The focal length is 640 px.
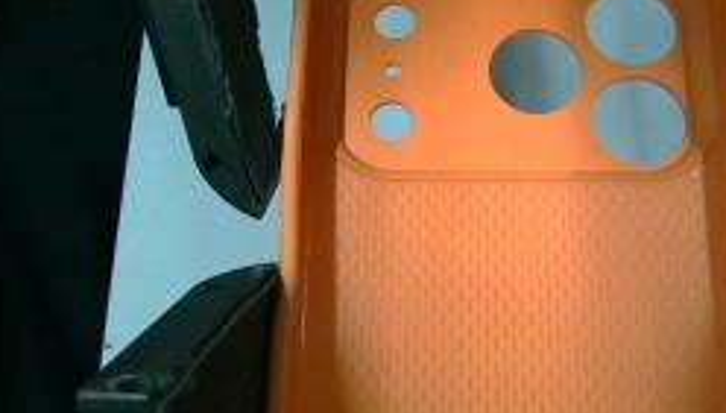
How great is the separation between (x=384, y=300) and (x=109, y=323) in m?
0.129

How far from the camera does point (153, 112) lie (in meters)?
0.219

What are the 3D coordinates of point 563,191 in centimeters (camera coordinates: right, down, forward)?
(3.0, -0.2, 9.3)

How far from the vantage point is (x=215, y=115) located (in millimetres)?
115

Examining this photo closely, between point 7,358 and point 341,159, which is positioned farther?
point 7,358

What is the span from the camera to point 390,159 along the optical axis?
9.9 cm

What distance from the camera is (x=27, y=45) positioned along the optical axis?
32.1cm

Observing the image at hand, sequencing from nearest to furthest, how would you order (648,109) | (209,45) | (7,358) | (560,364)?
(560,364) → (209,45) → (648,109) → (7,358)

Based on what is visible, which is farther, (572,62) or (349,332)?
(572,62)

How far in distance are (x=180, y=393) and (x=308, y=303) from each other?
1.20 inches

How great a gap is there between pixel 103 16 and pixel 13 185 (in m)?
0.091

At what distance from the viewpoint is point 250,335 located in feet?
0.261

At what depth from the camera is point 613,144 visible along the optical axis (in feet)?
0.636

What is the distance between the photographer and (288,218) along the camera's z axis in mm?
91

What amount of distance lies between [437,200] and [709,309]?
0.043 metres

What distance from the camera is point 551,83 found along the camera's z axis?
8.02 inches

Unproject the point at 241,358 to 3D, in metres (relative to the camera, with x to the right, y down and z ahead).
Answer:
(-0.014, 0.018, 0.077)

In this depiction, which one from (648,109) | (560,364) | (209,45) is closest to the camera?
(560,364)

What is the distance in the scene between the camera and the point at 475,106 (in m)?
0.099

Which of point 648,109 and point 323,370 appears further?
point 648,109

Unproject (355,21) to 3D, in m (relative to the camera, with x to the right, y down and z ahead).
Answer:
(-0.001, -0.029, 0.105)
